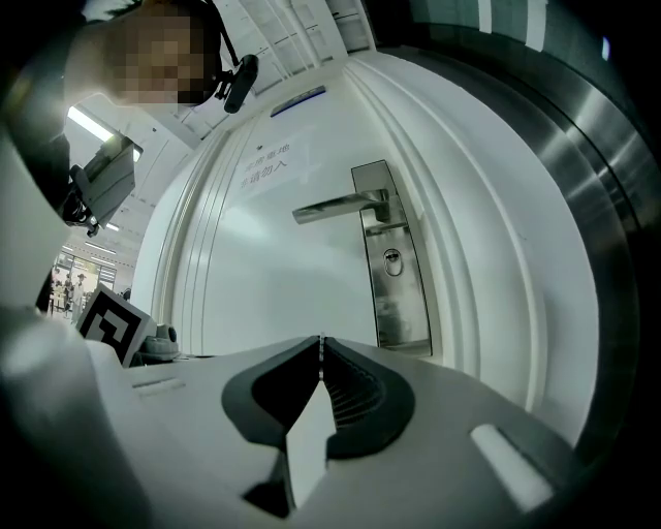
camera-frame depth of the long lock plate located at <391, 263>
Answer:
Close to 19.8 centimeters.
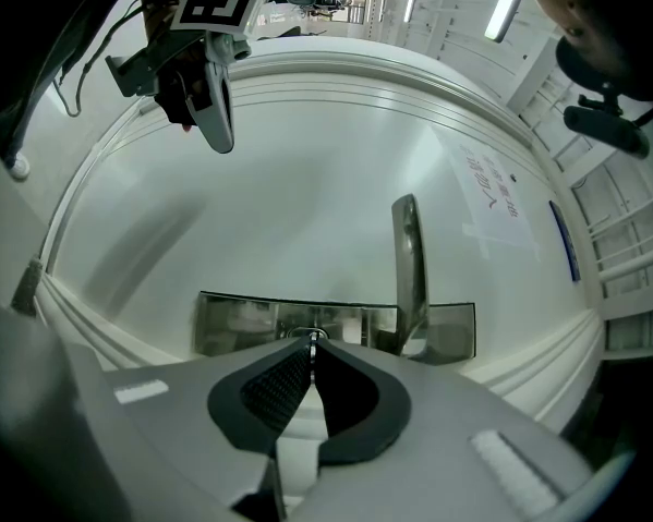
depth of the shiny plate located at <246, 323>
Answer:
Close to 14.5 centimeters.
